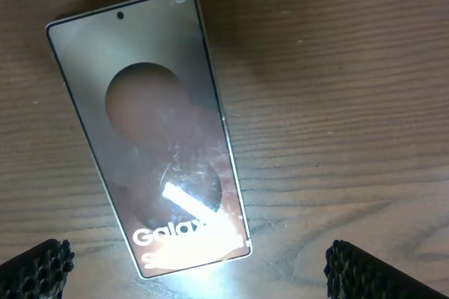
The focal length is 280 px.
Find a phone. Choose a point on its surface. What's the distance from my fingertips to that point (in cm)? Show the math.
Where the fingertips would meet: pixel (195, 257), depth ~ 9.5 cm
Phone: pixel (130, 48), depth ~ 14.0 cm
Ahead = object depth - fingertip depth = 14.0 - 9.5 = 4.5 cm
Right of the fingertips ~ -3.3 cm
Down from the fingertips ~ -8.8 cm
Distance = sqrt(ahead**2 + right**2 + down**2) = sqrt(4.5**2 + (-3.3)**2 + (-8.8)**2) = 10.4 cm
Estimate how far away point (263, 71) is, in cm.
15.7
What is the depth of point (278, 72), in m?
0.16
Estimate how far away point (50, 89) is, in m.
0.15
